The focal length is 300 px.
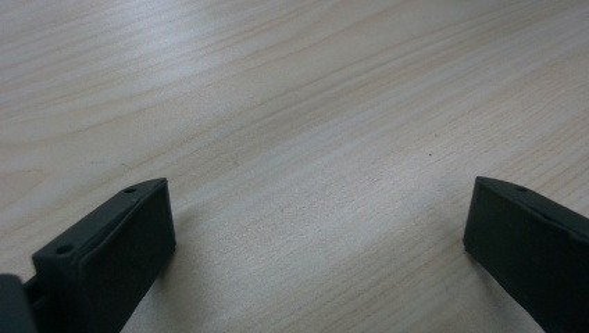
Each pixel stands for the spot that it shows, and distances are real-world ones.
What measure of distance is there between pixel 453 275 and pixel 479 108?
0.072m

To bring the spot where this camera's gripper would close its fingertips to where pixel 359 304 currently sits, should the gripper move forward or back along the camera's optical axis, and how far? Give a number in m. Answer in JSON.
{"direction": "back", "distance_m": 0.024}

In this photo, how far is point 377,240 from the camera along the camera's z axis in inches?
3.87

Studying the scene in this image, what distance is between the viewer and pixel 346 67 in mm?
136

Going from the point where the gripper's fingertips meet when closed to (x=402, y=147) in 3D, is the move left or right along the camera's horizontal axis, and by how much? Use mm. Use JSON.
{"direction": "right", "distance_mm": 32}

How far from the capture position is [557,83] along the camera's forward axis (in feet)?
0.428

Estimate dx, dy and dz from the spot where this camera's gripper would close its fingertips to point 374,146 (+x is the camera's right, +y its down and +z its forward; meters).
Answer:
(0.021, -0.015, 0.003)

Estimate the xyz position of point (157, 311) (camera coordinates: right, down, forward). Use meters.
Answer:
(-0.036, 0.038, 0.079)

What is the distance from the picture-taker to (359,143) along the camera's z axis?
117mm

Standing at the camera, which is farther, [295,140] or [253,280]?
[295,140]

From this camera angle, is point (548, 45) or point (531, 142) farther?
point (548, 45)

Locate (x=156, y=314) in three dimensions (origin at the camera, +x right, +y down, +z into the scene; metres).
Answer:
(-0.037, 0.039, 0.080)

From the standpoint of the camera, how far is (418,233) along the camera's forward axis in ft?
0.327

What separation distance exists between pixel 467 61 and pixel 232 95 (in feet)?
0.353

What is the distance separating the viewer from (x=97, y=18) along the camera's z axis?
0.144 meters

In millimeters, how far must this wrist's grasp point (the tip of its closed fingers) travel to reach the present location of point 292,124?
28

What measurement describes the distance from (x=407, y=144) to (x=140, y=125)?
0.105 metres

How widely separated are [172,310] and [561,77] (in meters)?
0.180

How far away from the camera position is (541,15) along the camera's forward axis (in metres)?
0.154

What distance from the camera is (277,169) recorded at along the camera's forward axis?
0.111 m

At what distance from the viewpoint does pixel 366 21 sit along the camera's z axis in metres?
0.151

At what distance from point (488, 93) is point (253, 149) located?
4.03 inches

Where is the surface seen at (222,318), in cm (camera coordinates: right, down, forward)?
(-2.1, 4.4, 8.8)

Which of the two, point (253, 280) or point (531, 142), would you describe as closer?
point (253, 280)

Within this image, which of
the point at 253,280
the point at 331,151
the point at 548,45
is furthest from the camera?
the point at 548,45

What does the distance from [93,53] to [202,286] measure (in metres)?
0.116

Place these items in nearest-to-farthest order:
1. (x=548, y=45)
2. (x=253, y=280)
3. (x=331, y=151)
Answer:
(x=253, y=280) < (x=331, y=151) < (x=548, y=45)
